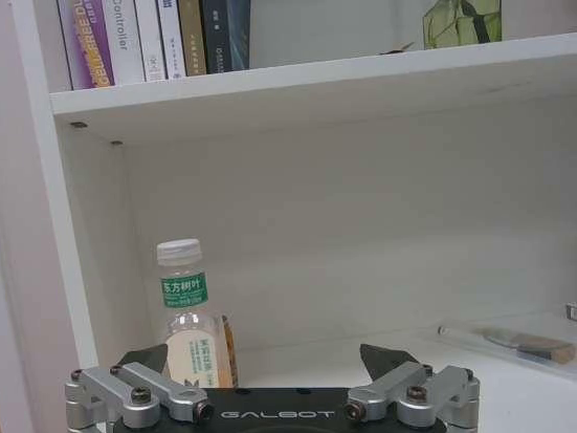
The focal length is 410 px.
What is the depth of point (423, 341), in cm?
59.9
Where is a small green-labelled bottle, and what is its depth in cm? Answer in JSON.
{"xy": [455, 23], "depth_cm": 45.8}
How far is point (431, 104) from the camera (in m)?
0.539
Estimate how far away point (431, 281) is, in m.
0.644
